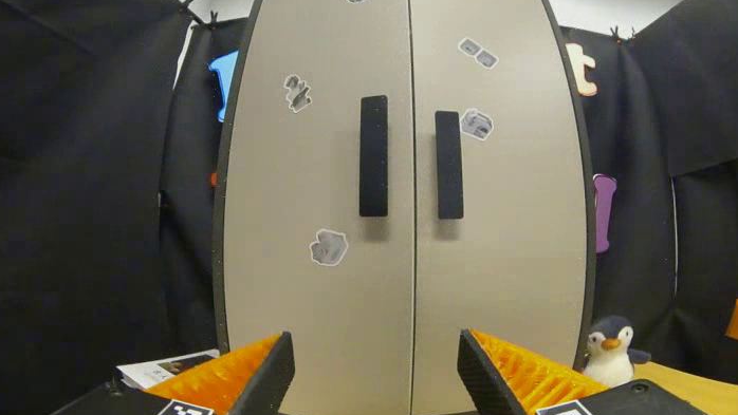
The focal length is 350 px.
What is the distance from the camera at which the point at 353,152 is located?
0.391 meters

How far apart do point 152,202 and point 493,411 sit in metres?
0.857

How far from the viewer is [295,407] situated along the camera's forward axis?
37.9 cm

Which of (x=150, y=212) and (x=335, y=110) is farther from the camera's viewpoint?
(x=150, y=212)

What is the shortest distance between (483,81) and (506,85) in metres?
0.035

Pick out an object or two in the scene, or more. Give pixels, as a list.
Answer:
- booklet (163,369)
- toy penguin (610,351)

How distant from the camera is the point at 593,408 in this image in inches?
2.51

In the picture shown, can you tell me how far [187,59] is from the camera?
79.7 cm

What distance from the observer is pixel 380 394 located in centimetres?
36.6

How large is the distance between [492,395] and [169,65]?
1002 millimetres

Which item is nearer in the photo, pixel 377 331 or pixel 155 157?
pixel 377 331

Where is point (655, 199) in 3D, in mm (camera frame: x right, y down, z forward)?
(871, -10, 760)

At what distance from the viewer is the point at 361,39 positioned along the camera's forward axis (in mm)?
395

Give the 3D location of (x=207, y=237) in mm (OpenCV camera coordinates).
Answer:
(-394, 87, 760)

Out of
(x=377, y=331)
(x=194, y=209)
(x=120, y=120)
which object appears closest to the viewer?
(x=377, y=331)

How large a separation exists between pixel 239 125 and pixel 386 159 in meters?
0.207

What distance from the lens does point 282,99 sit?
1.334 feet

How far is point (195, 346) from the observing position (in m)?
0.746
